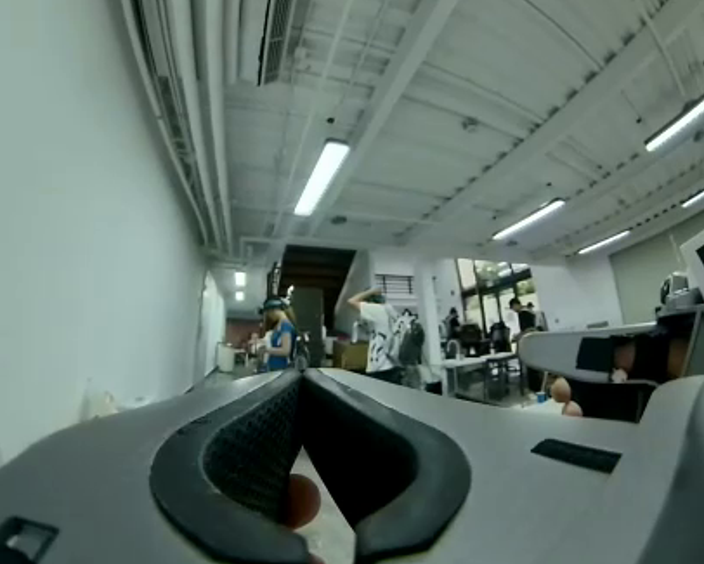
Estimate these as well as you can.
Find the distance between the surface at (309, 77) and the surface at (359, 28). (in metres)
The surface at (309, 77) and the surface at (359, 28) are 0.48 m apart.
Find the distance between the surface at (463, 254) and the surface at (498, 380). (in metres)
The surface at (463, 254) and the surface at (498, 380) are 2.31 m apart.
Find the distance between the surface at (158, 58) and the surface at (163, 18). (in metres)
The surface at (158, 58) and the surface at (163, 18) are 0.26 m apart.
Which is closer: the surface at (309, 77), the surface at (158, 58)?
Measured from the camera, the closer of the surface at (309, 77) and the surface at (158, 58) is the surface at (158, 58).
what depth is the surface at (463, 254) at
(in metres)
The surface at (463, 254) sits 4.37 m from the camera.
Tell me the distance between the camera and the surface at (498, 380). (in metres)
The distance from the camera to the surface at (498, 380) is 4.48 m.
